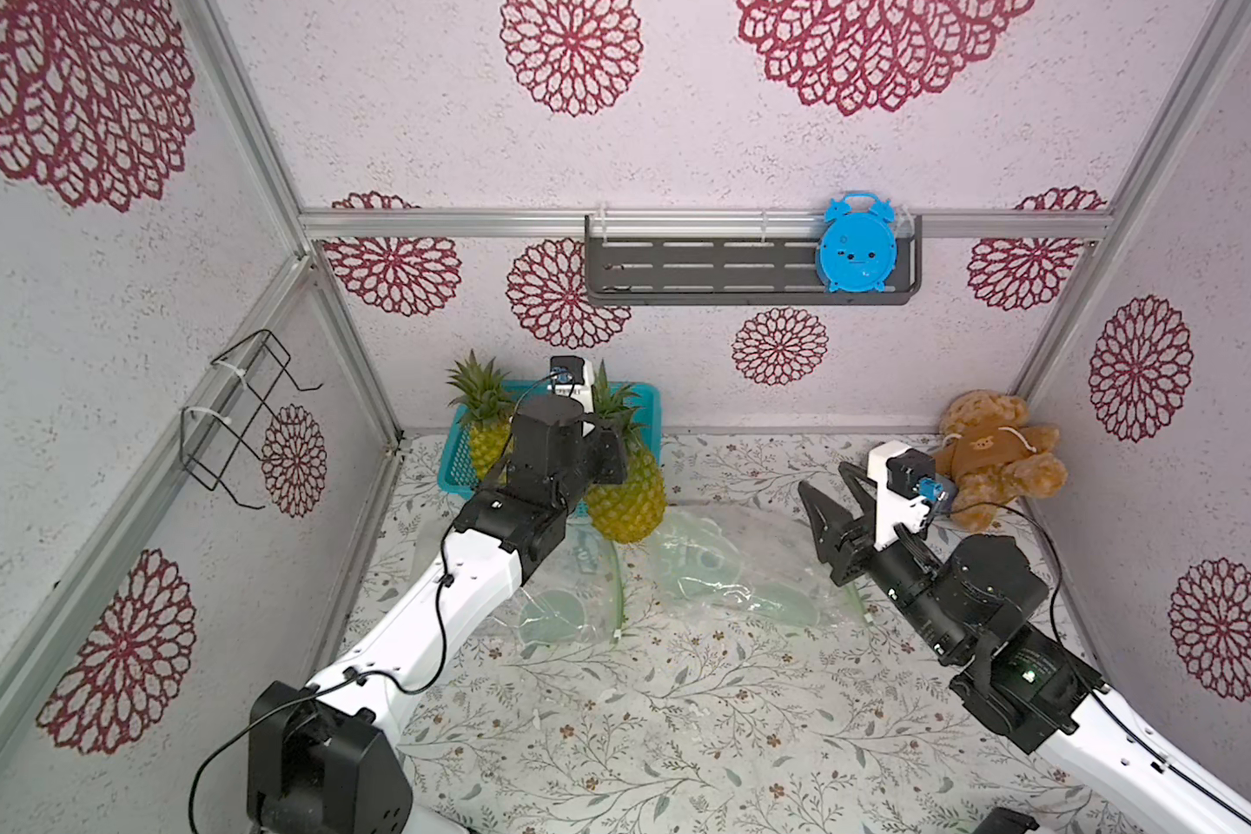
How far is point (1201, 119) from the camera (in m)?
0.820
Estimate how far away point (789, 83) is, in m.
0.822
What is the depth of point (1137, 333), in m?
0.941
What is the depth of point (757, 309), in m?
1.095
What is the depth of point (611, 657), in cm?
94.6
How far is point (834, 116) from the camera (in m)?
0.856
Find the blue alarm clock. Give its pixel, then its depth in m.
(858, 247), 0.902 m
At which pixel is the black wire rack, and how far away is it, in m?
(205, 438), 0.734 m
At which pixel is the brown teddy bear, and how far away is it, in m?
(1000, 459), 1.075 m
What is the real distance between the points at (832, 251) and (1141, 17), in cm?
42.9
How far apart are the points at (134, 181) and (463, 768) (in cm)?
76.4
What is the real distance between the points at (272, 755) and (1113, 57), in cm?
114.7
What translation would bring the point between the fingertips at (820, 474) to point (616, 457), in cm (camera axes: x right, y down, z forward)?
-21.0, -2.1, 6.3
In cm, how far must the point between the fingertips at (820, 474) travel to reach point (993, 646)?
22.7
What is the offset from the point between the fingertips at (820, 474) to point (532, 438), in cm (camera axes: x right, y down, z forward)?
-27.4, -3.1, -7.1
